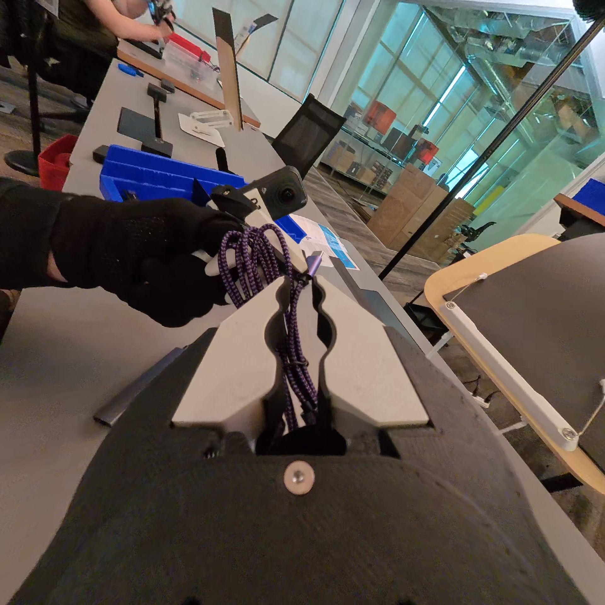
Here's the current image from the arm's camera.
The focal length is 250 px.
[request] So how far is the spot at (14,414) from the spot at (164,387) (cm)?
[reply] 26.0
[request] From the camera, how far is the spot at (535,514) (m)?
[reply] 0.417
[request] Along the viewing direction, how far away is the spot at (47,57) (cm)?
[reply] 140.5
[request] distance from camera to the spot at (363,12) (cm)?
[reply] 383.6
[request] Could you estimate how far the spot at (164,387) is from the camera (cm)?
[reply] 7.3
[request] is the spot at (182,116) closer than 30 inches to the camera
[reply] nope
